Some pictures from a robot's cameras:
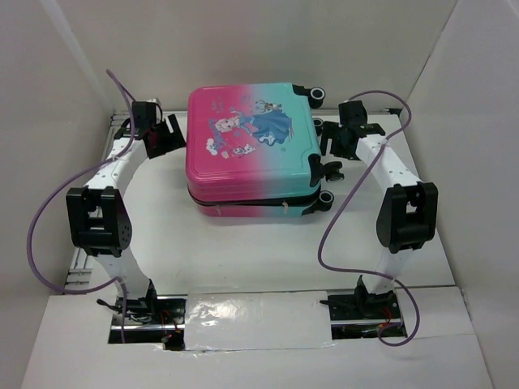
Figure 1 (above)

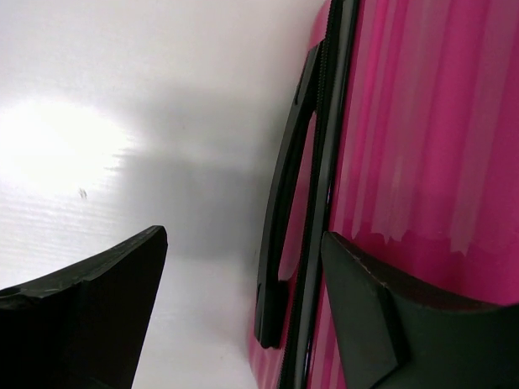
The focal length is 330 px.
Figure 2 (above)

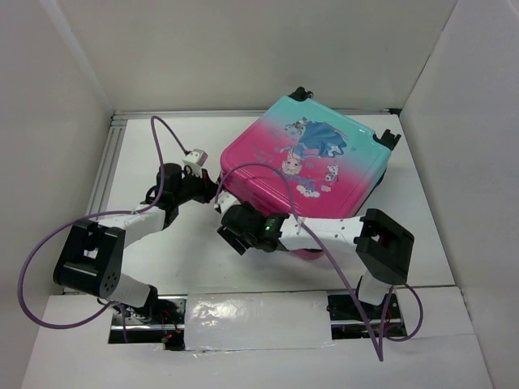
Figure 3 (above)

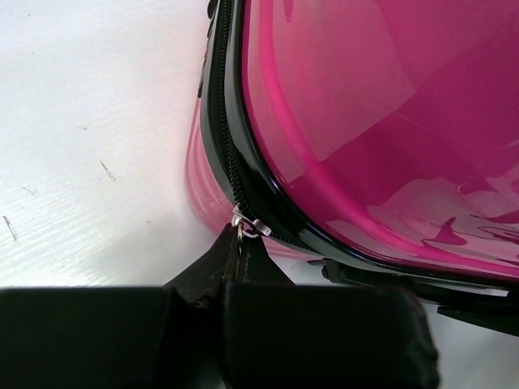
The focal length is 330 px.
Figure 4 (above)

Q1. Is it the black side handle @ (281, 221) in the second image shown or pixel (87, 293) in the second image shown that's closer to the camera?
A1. It's pixel (87, 293) in the second image shown.

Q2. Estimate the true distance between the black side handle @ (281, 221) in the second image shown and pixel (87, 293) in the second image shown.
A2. It comes to 16.1 centimetres.

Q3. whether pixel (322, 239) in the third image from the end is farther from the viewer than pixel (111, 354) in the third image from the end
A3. Yes.

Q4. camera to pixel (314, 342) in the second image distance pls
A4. I'd estimate 16.0 centimetres.

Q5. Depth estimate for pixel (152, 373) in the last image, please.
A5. About 3.2 centimetres from the camera.

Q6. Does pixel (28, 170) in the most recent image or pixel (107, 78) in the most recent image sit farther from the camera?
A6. Farther: pixel (107, 78) in the most recent image

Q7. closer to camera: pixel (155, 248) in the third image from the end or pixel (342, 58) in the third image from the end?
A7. Pixel (155, 248) in the third image from the end, it seems.

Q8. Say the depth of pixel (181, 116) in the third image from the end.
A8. Close to 26.3 centimetres.

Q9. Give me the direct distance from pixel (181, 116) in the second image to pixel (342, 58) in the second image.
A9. About 14.6 centimetres apart.

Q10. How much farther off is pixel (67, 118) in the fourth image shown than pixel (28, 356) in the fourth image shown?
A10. Something like 18.4 centimetres.

